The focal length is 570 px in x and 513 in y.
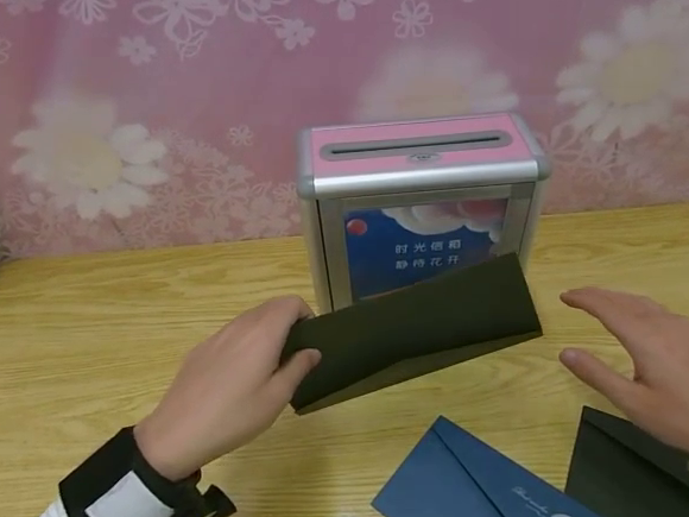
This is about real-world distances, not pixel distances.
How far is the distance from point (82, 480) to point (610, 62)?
2.034 feet

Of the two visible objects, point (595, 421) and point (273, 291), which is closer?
point (595, 421)

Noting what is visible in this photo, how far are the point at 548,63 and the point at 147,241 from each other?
1.789 ft

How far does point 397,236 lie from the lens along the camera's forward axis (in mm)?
480

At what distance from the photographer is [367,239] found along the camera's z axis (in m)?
0.480

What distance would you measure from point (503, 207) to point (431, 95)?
0.220m

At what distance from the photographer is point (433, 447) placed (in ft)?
1.812

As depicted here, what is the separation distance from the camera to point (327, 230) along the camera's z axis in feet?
1.530

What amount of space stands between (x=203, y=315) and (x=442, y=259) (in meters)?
0.313

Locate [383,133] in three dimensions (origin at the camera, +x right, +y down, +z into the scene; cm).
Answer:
(3.3, -11.5, 46.5)

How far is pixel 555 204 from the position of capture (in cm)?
75.4

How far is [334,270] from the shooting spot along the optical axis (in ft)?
1.661

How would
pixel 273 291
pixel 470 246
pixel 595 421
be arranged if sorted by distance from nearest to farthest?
pixel 470 246 < pixel 595 421 < pixel 273 291

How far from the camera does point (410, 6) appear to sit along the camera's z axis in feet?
1.678

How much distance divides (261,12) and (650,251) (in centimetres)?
56.2

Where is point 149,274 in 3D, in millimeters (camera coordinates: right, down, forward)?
(-246, 20, 743)

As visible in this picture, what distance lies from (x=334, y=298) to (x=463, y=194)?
0.169 meters

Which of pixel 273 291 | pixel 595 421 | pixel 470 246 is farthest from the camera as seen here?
pixel 273 291

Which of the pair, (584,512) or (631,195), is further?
(631,195)

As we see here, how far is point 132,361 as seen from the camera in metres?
0.642

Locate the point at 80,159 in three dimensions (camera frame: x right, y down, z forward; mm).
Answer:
(-299, -125, 651)

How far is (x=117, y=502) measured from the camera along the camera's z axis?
0.347 m
